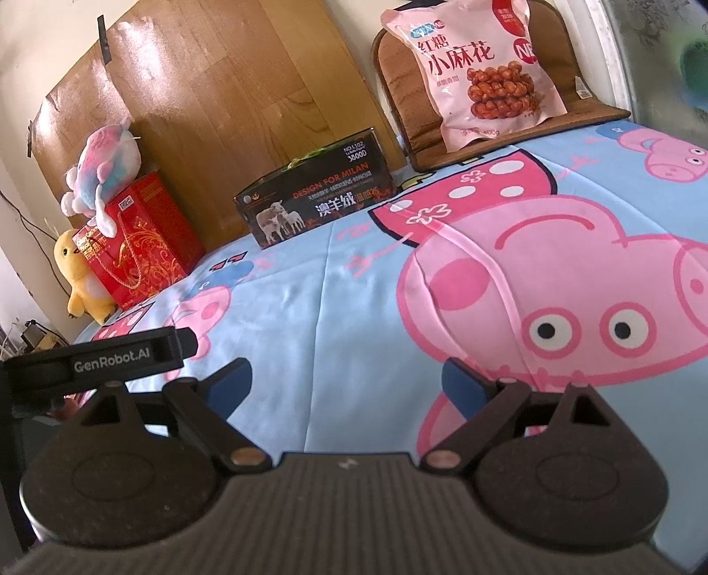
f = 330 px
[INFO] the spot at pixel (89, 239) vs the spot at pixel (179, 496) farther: The spot at pixel (89, 239).
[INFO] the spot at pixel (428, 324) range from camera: 188 millimetres.
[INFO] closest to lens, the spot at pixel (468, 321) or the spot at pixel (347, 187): The spot at pixel (468, 321).
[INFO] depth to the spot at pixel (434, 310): 193 millimetres.
